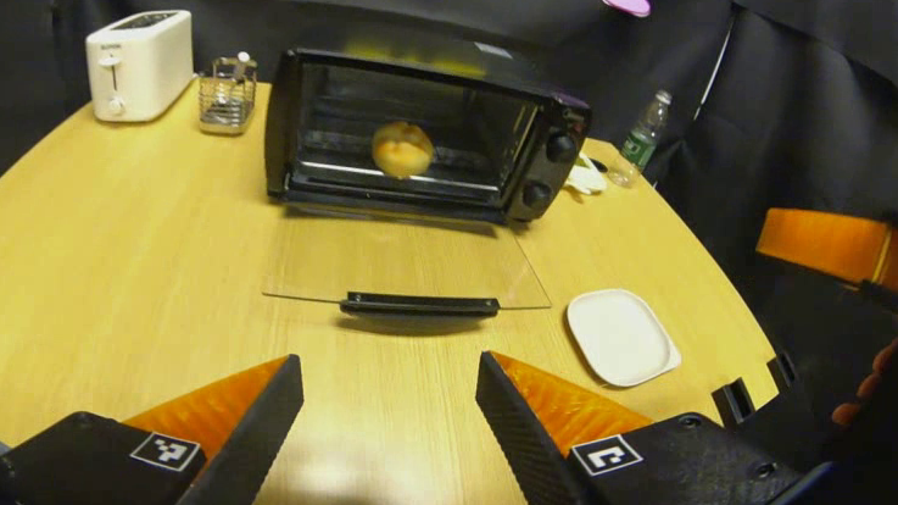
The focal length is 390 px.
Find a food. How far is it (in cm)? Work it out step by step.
Location: (401, 146)
Opposite edges: (373, 156), (431, 142)
Apparent span = √((431 - 373)² + (156 - 142)²) = 60 px
Physical span ≈ 6.4 cm
Distance from the camera = focal length × physical span / apparent span = 390 × 6.4 / 60 = 41.6 cm
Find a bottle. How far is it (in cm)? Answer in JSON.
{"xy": [645, 134], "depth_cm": 54.3}
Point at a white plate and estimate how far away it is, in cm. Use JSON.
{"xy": [624, 338], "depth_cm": 32.7}
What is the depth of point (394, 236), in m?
0.397
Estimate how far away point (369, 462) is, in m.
0.201
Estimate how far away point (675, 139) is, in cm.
89.7
